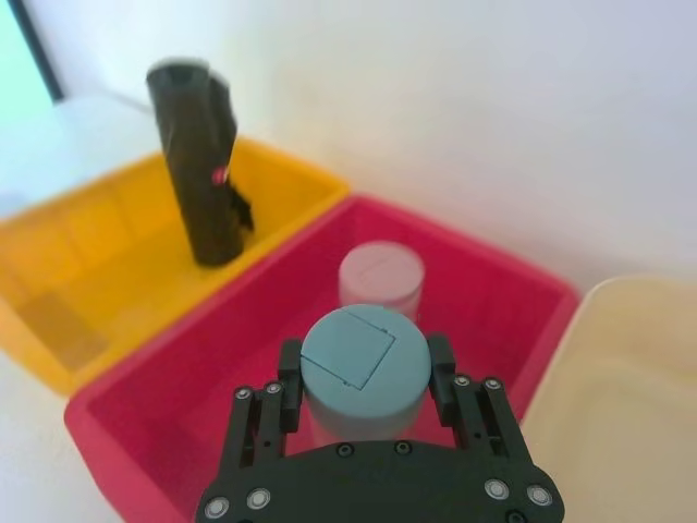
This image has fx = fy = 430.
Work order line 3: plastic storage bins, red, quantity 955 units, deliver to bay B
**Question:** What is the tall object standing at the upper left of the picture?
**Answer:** It is a dark, roughly cylindrical object with a small red mark on its side, standing upright in a yellow bin.

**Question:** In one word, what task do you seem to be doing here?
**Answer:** Sorting

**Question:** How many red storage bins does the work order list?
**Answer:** 955 units

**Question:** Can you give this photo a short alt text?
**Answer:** Robot gripper holding a blue-topped container above a red bin

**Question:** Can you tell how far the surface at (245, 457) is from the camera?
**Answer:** 129 mm

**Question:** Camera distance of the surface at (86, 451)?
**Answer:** 189 mm

